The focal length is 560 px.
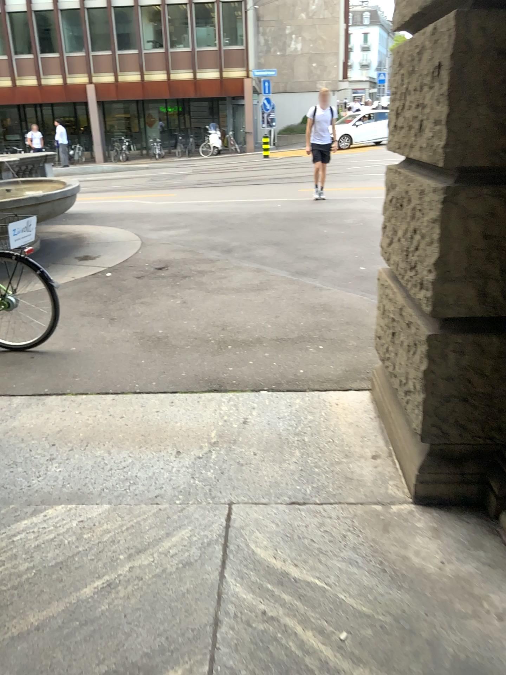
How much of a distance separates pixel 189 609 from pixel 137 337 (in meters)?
2.60

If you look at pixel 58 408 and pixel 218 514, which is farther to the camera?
pixel 58 408

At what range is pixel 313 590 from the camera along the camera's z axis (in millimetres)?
1833

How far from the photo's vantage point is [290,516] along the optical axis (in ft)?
7.15

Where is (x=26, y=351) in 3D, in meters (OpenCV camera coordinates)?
(-1.58, 0.14, 3.95)

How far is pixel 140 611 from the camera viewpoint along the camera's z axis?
1.77 m

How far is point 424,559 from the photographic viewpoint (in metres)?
1.95

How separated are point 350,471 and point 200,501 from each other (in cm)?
66

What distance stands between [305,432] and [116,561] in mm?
1159

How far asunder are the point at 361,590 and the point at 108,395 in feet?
6.44

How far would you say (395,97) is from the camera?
234 cm

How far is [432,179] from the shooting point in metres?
2.00

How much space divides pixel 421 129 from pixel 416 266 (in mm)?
469

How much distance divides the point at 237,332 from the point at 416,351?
7.29 ft

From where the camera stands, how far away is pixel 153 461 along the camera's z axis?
2.60 m

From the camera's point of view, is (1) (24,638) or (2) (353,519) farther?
(2) (353,519)

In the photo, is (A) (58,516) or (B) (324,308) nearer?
(A) (58,516)

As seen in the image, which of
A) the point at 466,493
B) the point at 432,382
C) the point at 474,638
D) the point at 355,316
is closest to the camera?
the point at 474,638

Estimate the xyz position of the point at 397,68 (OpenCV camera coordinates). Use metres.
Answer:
(0.60, -1.08, 2.33)

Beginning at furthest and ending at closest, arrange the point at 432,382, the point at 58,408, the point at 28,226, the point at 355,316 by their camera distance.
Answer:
the point at 355,316, the point at 28,226, the point at 58,408, the point at 432,382

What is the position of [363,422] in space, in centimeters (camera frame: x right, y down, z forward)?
(57, 47, 288)

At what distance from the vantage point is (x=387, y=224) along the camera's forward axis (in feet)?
8.37

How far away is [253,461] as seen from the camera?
2.57 metres
